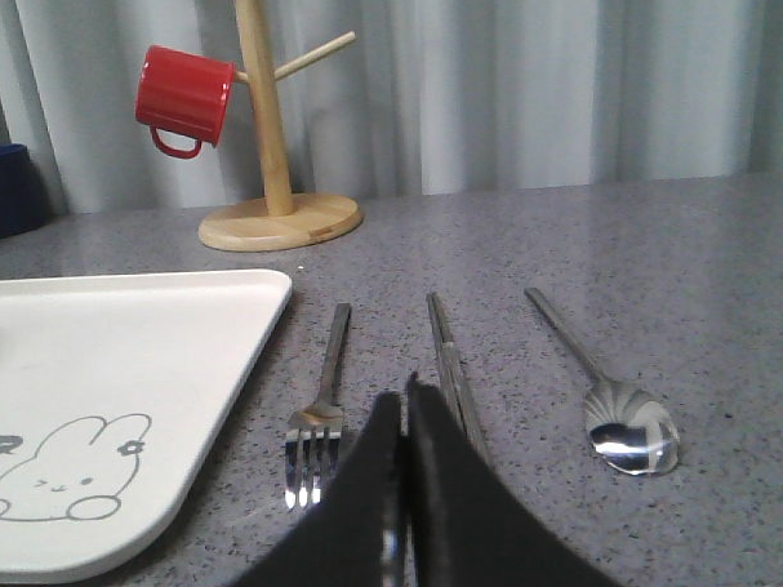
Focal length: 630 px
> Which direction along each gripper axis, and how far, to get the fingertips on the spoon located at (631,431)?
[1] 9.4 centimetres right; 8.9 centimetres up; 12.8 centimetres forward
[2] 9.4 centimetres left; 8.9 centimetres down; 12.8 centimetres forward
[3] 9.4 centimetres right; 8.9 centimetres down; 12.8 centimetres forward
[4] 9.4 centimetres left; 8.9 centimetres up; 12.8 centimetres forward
3
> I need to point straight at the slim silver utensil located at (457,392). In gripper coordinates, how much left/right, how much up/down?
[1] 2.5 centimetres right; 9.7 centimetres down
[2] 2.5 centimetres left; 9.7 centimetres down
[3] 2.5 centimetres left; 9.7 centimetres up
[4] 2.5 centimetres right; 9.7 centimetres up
1
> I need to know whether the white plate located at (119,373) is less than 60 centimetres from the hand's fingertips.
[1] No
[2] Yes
2
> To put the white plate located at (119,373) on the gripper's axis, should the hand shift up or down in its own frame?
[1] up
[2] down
2
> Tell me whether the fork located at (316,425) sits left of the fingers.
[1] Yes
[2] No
1
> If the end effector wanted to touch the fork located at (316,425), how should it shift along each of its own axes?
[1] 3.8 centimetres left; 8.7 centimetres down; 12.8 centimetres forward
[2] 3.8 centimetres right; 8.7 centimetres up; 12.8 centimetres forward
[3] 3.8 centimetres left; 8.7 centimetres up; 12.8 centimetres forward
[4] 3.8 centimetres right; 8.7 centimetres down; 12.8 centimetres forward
1
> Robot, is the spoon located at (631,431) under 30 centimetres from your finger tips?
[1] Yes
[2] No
1
